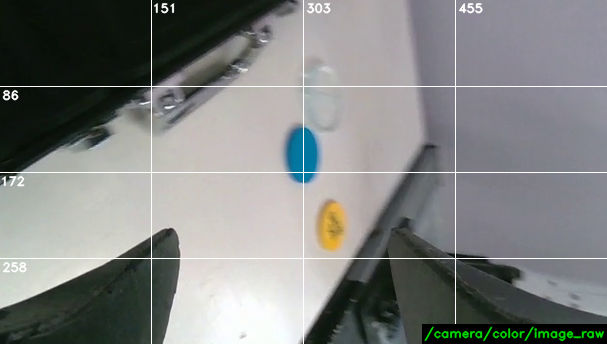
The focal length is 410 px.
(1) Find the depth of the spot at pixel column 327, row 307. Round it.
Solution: 17 inches
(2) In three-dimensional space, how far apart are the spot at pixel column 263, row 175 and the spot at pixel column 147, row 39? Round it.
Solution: 6 inches
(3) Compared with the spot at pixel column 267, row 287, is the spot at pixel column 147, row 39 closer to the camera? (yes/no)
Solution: yes
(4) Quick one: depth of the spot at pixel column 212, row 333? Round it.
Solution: 11 inches
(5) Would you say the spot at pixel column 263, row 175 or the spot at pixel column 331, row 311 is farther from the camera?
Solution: the spot at pixel column 331, row 311
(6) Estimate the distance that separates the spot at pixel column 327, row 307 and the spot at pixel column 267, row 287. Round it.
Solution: 5 inches
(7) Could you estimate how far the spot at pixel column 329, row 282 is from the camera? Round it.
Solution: 17 inches
